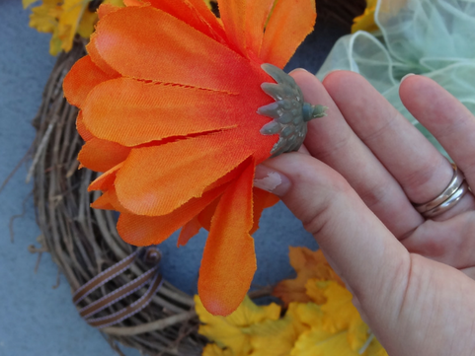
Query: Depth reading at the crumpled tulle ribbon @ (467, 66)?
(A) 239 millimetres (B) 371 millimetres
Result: B
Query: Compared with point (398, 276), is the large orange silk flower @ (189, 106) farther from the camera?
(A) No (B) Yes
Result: A
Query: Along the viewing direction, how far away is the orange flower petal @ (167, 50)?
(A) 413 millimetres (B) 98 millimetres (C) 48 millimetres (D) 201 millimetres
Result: D
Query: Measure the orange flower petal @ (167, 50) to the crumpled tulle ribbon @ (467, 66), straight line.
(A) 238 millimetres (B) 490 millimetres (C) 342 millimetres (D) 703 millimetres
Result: A
